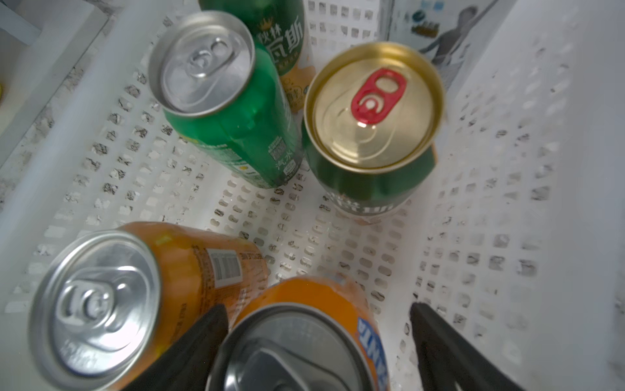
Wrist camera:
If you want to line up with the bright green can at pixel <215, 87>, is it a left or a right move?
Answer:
left
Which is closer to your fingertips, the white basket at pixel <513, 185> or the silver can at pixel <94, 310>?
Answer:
silver can
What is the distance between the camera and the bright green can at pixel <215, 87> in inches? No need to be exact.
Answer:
4
